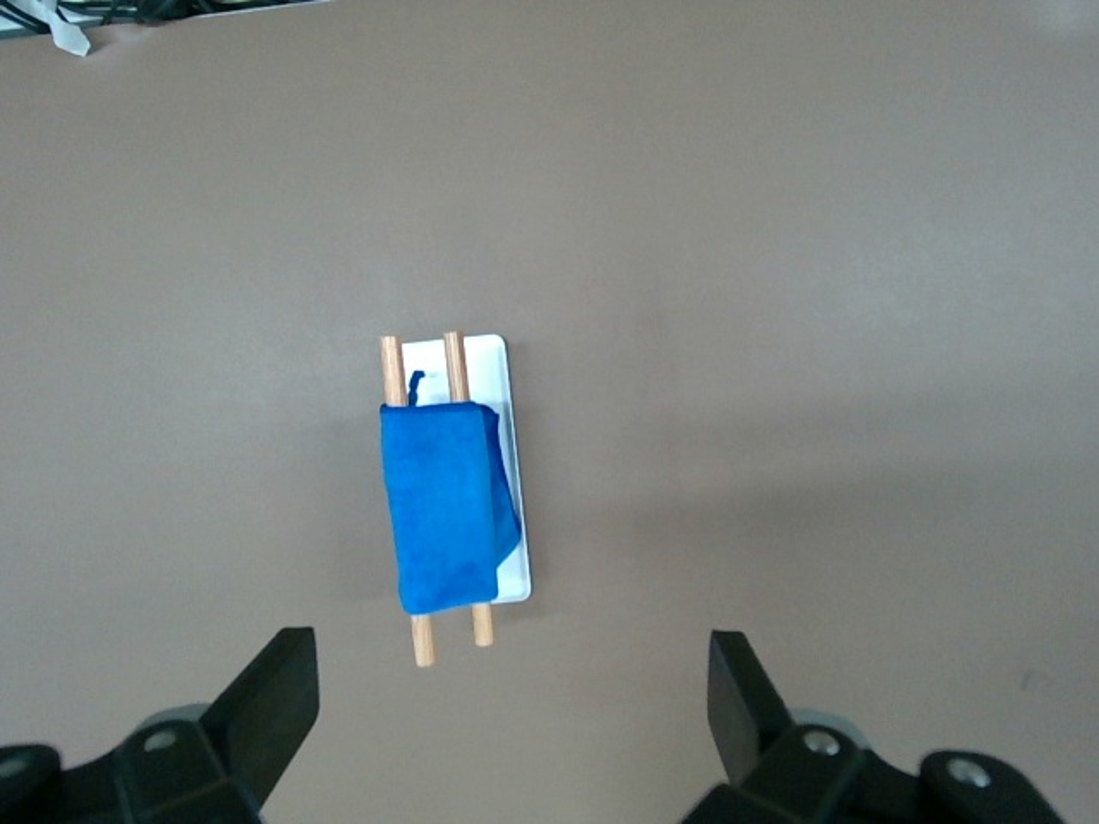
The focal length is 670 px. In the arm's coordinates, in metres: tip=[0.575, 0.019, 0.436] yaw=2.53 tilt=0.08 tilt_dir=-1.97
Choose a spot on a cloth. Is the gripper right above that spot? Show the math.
Cloth: pixel (452, 510)
Going straight down, the gripper lands at: (552, 481)
Gap right in the picture ≈ -0.069 m
Gap up in the picture ≈ -0.007 m
Picture right, in the arm's axes = (cos(yaw), sin(yaw)) = (cos(2.53), sin(2.53)) = (-0.819, 0.574)
Picture up, in the arm's axes = (-sin(yaw), cos(yaw)) = (-0.574, -0.819)
Move = gap right * picture right + gap up * picture up = -0.069 * (-0.819, 0.574) + (-0.007) * (-0.574, -0.819) = (0.061, -0.034) m
Goal = tip + move = (0.575, 0.019) + (0.061, -0.034) = (0.636, -0.015) m
Distance to move = sqrt(0.061^2 + (-0.034)^2) = 0.070 m
Lined up (within 0.02 m)? 0.070 >= 0.02, so no
